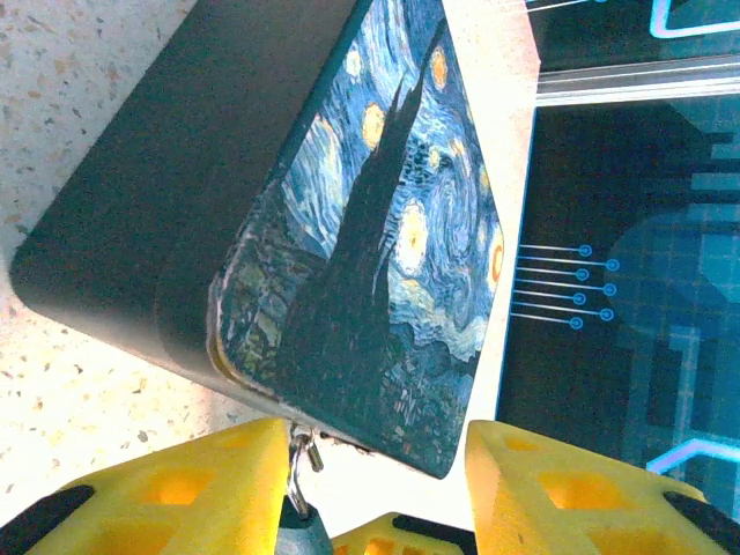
Question: Give me the difference in range between the surface at (660, 431) and the tin at pixel (382, 231), the first being farther.
Options: 487 millimeters | 790 millimeters
Answer: 487 millimeters

Question: How far back from the lens is the surface at (435, 123)?
Options: 46 millimeters | 81 millimeters | 26 millimeters | 143 millimeters
Answer: 143 millimeters

Question: Who's farther from the camera here, the surface at (333, 95) or the surface at (230, 24)?
Options: the surface at (230, 24) | the surface at (333, 95)
Answer: the surface at (230, 24)

